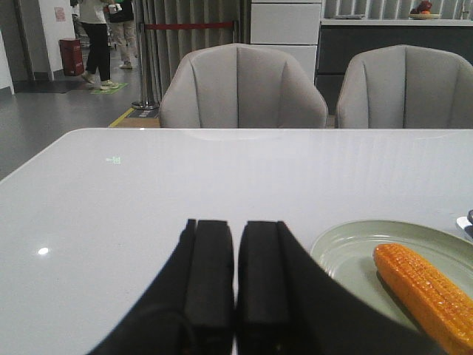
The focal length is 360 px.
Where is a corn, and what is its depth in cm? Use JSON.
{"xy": [440, 307], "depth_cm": 28.7}
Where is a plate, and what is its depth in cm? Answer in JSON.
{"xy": [342, 251], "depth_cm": 40.0}
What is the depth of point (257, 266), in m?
0.090
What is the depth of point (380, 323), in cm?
6.5
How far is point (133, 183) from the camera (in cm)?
59.3
